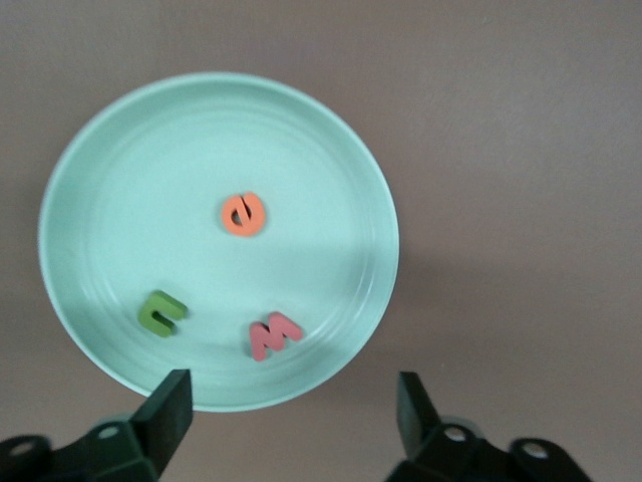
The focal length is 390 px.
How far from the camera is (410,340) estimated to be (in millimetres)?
281

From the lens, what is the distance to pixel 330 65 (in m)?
0.230

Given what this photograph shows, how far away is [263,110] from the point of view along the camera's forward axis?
0.218m

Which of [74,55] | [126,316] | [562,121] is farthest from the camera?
[562,121]

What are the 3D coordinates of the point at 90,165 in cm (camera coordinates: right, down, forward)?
(-12.4, -4.1, 20.6)

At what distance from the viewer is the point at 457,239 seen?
269 mm

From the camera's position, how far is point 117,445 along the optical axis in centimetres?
10.3

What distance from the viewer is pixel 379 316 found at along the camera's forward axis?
0.247 metres

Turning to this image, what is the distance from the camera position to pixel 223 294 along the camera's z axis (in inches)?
9.71

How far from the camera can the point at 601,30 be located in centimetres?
25.1

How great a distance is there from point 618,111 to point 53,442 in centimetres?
44.5

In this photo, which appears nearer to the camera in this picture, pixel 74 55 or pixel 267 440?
pixel 74 55

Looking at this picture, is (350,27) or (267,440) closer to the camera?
(350,27)

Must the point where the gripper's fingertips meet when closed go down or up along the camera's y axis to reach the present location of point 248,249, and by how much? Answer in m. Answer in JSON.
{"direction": "up", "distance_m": 0.055}

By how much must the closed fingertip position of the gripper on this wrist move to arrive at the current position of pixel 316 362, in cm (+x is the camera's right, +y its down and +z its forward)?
(0.6, 1.9, 9.3)

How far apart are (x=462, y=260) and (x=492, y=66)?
12.8 cm

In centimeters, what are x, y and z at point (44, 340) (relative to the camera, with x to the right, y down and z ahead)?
(-17.5, 6.2, 24.1)

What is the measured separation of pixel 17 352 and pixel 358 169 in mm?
240

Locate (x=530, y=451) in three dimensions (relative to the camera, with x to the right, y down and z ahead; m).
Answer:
(0.053, 0.053, 0.098)

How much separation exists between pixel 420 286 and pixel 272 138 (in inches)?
5.59

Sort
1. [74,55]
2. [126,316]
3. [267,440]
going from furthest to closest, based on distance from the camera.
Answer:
[267,440] → [126,316] → [74,55]

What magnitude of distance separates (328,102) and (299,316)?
0.449 ft

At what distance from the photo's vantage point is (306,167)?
0.232 metres

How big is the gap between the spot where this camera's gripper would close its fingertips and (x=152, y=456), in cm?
6.3

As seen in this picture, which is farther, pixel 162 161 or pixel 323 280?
pixel 323 280

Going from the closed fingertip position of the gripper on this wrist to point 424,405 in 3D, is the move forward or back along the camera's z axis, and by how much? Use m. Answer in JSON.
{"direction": "back", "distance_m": 0.040}

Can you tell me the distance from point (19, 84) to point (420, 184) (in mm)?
237
